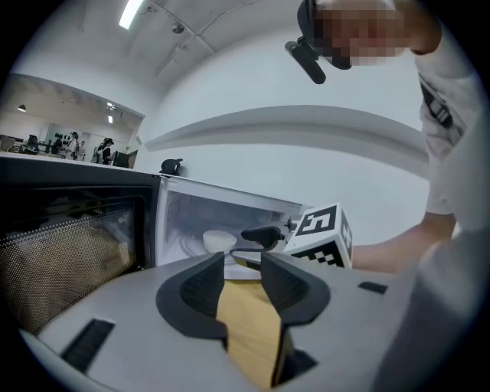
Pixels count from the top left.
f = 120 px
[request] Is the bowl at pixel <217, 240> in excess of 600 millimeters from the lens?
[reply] Nope.
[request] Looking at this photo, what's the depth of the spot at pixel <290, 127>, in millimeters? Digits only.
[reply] 658
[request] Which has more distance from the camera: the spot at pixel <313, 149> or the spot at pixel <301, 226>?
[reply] spot at pixel <313, 149>
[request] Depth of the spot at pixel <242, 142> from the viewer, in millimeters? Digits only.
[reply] 832
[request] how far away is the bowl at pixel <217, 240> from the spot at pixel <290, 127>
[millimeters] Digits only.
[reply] 768
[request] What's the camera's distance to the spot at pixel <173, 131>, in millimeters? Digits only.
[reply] 1190
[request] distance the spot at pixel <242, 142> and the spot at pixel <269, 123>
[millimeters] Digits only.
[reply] 241
